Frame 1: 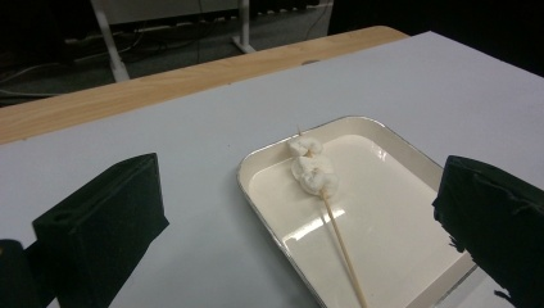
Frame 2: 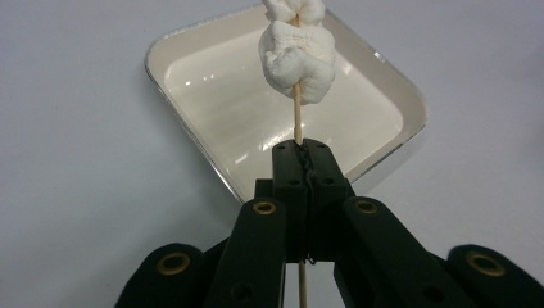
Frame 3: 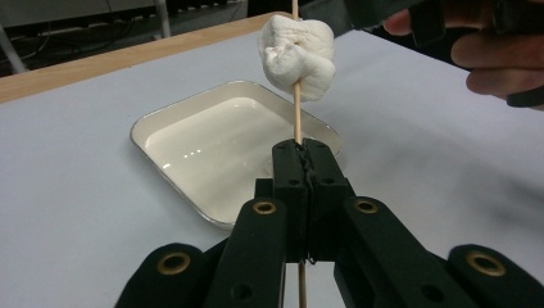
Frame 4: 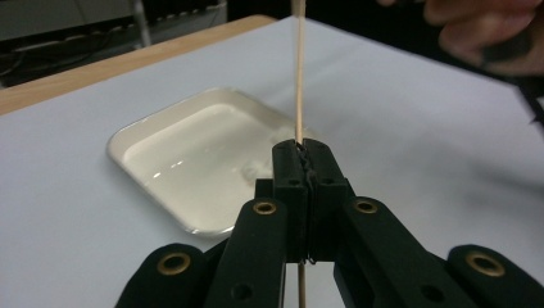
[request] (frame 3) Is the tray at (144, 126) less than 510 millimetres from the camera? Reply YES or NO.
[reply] YES
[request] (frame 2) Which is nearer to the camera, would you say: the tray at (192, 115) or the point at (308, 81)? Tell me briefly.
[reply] I'd say the point at (308, 81).
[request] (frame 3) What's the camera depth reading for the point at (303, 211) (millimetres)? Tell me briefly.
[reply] Looks like 79 millimetres.
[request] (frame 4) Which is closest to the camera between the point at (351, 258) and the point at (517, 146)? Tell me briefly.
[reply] The point at (351, 258).
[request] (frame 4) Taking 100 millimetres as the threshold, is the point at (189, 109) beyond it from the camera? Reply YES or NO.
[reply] YES
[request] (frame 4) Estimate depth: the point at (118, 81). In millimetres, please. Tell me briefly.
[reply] It's roughly 349 millimetres from the lens.
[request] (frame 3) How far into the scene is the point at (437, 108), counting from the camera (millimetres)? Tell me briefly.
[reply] Depth: 354 millimetres.
